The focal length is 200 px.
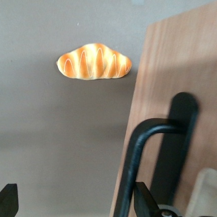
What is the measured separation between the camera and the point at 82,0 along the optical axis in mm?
342

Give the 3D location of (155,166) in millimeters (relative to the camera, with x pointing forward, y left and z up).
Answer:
(171, -39, -50)

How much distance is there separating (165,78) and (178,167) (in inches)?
2.91

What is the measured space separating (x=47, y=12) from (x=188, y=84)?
0.29 meters

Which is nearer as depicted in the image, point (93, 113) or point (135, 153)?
point (135, 153)

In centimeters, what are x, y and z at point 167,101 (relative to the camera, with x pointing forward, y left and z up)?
(16.5, -4.8, 0.5)

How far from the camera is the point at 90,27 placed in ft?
1.17

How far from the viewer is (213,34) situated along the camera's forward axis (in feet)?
0.43

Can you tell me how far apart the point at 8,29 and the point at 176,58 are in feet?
0.95

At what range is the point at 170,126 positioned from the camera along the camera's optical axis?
14.2 cm

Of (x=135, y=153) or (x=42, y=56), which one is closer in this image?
(x=135, y=153)

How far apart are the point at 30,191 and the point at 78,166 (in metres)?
0.12

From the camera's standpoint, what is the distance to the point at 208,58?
13.3 centimetres

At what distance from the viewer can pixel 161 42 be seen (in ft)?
0.61

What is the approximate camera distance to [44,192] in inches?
16.34

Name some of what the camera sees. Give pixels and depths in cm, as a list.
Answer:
- toy bread roll [94,61]: 33.5 cm
- handle bar [135,161]: 13.7 cm

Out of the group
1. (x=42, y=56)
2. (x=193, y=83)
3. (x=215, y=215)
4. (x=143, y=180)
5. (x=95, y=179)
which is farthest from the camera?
(x=95, y=179)

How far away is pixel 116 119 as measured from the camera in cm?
41.2
